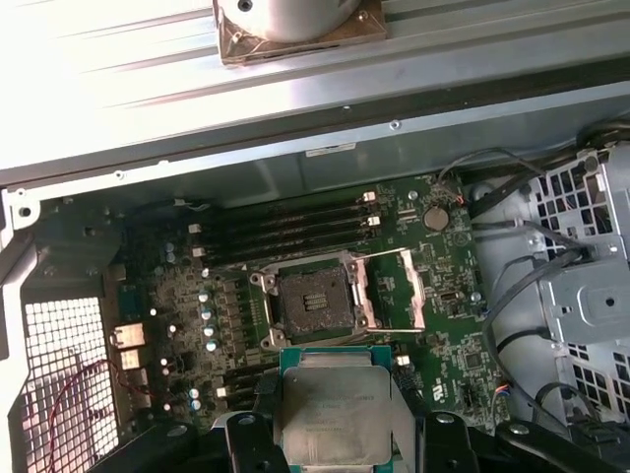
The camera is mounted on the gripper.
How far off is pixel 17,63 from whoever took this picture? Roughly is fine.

From the look of it, pixel 17,63 is 0.37 m from the camera.

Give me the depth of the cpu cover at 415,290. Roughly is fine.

The distance from the camera to the cpu cover at 415,290 is 0.33 m.

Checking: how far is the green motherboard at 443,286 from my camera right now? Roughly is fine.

The green motherboard at 443,286 lies at roughly 0.33 m from the camera.

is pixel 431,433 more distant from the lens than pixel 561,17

No

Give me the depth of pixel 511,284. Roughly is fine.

In camera coordinates, pixel 511,284 has a depth of 0.34 m.

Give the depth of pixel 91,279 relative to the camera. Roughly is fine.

Measured from the camera, pixel 91,279 is 0.28 m away.

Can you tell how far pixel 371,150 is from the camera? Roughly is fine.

From the lens, pixel 371,150 is about 0.25 m away.

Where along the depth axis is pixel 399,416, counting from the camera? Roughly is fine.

The picture puts pixel 399,416 at a depth of 0.14 m.

